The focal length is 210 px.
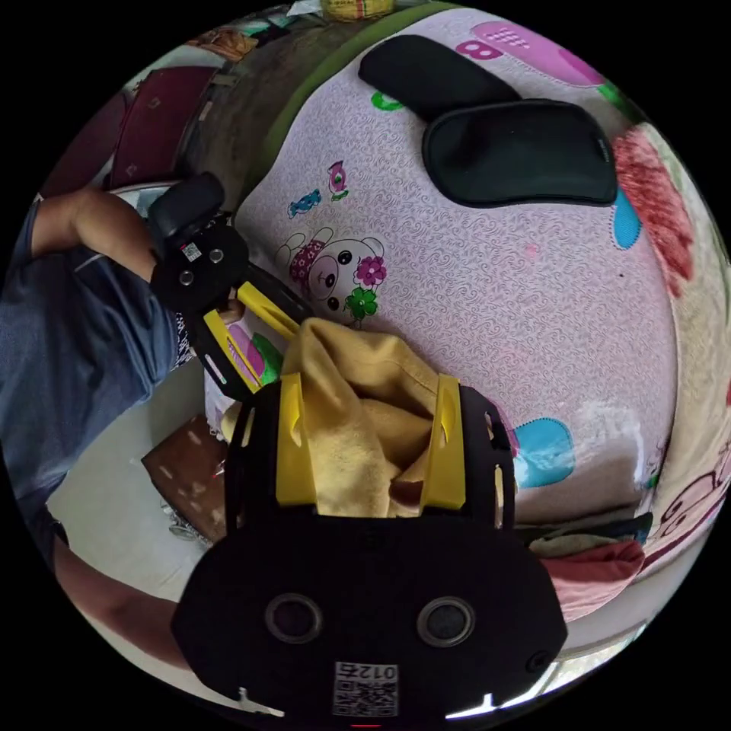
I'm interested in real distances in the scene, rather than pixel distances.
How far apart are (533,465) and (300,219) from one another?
53.1 cm

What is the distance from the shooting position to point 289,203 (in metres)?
0.27

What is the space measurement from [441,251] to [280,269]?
10.44 inches

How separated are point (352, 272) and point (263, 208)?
22.7cm

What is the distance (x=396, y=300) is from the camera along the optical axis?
0.915 ft

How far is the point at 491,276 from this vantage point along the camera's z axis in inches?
8.31

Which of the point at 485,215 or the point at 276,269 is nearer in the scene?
the point at 485,215

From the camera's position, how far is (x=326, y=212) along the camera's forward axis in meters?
0.26

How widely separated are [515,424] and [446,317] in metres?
0.19

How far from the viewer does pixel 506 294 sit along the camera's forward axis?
211 mm

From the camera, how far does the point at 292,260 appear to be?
0.31m

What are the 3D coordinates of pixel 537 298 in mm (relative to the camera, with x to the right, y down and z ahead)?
(200, -86, 193)

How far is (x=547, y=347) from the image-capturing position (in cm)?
20.9

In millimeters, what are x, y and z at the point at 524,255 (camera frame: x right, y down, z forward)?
(177, -131, 180)

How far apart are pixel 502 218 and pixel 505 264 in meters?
0.05

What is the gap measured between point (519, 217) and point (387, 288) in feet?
0.63

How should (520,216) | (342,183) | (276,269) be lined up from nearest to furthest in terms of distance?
(520,216)
(342,183)
(276,269)

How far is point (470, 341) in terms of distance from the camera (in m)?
0.26

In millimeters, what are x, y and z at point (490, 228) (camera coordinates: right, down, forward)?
(140, -162, 185)

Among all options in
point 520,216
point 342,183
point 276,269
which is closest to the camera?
point 520,216

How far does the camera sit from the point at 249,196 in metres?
0.29

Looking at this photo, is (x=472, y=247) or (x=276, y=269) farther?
(x=276, y=269)

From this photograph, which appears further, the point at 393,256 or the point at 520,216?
the point at 393,256
